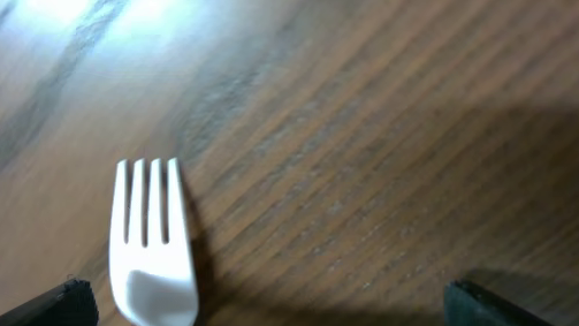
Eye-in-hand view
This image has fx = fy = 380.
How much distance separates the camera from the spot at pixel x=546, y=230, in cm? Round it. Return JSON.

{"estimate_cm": 11}

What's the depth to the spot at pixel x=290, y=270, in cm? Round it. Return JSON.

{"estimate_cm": 11}

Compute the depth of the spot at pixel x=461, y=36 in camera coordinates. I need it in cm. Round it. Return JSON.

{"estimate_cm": 10}

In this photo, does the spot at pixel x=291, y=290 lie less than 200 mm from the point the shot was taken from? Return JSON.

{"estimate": true}

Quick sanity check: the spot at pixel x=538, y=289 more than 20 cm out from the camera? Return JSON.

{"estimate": false}

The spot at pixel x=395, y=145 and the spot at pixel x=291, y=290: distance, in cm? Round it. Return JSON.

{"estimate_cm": 5}

